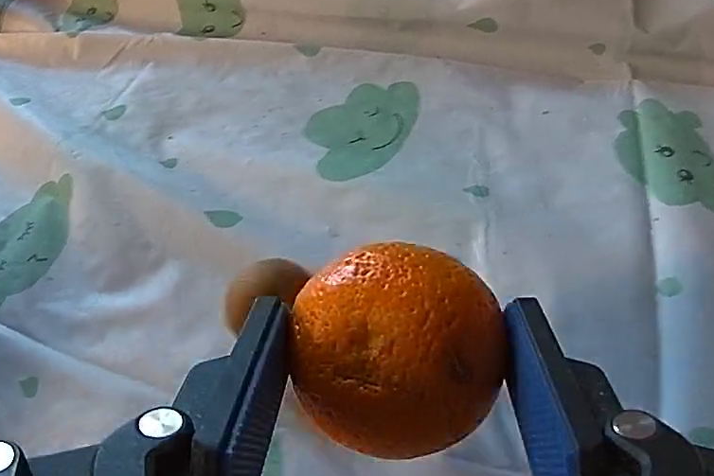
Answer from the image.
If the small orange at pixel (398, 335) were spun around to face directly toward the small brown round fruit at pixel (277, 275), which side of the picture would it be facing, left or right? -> left
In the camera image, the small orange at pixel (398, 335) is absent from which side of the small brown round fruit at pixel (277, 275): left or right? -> left
